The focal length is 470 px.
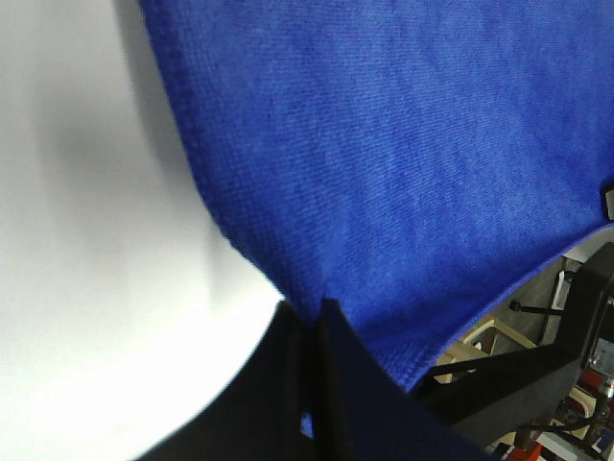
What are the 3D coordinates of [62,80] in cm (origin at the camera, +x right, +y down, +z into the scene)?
(-5.8, -3.1, 11.4)

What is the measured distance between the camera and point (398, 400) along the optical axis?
0.245 ft

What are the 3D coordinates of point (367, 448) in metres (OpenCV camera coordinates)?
(0.008, 0.031, 0.061)

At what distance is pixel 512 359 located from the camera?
48.3 centimetres

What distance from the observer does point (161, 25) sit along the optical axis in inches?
4.87

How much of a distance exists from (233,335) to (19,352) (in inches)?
2.86

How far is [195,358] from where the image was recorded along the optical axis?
0.564 feet

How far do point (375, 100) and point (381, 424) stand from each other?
0.440 feet

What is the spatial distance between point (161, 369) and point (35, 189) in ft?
0.252

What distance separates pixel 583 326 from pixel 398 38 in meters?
0.391

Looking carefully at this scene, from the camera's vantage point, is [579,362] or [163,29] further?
[579,362]

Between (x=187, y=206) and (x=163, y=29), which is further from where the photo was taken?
(x=187, y=206)

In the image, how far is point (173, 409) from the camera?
0.173m

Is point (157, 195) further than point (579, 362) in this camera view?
No

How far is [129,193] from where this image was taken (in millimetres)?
135

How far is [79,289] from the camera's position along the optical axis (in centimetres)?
13.4

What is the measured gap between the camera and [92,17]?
0.114 meters

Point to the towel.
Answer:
[403, 163]
